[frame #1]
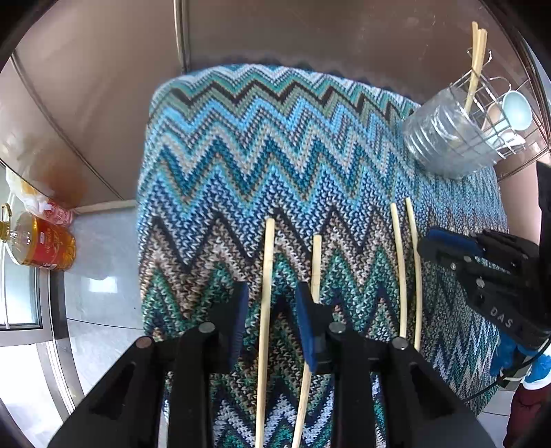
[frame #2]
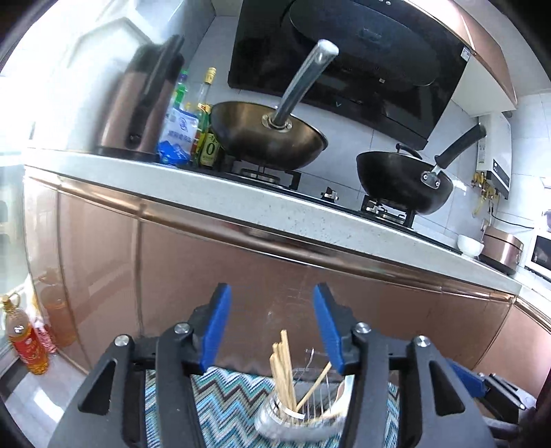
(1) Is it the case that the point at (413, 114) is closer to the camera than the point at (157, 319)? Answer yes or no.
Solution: No.
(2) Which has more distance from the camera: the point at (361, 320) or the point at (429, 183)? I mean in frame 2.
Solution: The point at (429, 183).
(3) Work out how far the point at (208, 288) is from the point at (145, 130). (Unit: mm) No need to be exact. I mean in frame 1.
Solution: Roughly 307 mm.
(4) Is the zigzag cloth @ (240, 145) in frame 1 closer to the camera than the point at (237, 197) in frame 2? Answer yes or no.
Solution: Yes.
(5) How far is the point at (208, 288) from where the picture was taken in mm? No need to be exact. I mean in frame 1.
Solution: Roughly 124 mm.
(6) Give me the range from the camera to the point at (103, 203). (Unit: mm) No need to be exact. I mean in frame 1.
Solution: Roughly 487 mm.
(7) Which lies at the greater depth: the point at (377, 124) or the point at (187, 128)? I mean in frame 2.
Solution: The point at (377, 124).
